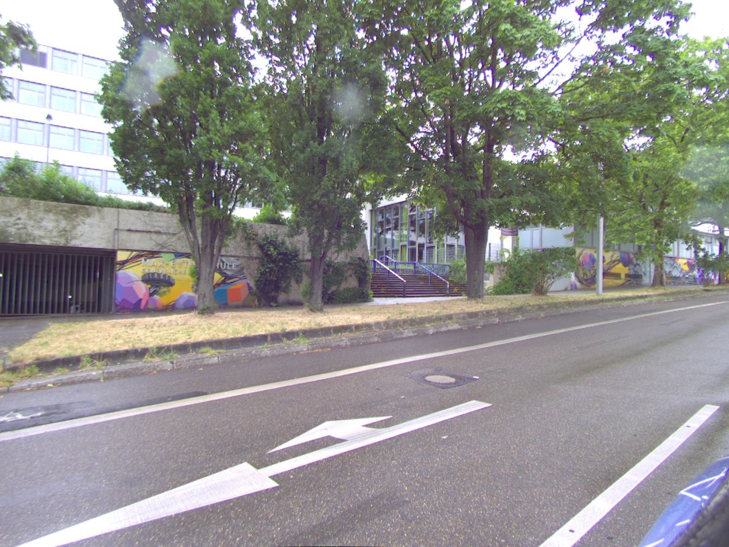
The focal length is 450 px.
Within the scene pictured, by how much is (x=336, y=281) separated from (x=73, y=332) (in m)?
13.6

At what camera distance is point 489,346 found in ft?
30.2

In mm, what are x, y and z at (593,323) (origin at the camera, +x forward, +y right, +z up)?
(13368, 6463, -1356)

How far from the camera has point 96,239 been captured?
1608 cm

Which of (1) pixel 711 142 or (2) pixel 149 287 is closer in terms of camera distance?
(2) pixel 149 287

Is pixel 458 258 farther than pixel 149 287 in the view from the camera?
Yes

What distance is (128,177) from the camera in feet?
38.5

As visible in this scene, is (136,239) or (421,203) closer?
(136,239)

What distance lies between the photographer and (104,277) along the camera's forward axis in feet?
57.7

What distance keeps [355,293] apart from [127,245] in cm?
1069

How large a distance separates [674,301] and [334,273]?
15.8 metres

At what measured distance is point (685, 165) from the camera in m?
22.5

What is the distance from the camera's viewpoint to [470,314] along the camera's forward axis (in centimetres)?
1361

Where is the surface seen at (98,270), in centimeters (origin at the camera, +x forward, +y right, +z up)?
(1669, -1021, 11)

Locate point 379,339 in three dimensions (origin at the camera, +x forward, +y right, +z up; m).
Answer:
(10.03, 0.32, -1.41)

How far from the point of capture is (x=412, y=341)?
988 cm

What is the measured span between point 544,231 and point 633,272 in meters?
8.38

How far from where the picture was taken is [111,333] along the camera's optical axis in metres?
8.65

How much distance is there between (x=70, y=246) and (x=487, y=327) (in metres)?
14.5

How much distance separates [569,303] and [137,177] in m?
15.7

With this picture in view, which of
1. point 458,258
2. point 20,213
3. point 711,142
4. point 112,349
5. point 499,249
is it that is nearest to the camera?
point 112,349

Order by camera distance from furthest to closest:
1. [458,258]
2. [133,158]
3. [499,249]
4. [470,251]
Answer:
[499,249] > [458,258] > [470,251] > [133,158]

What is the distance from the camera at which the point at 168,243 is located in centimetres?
1762
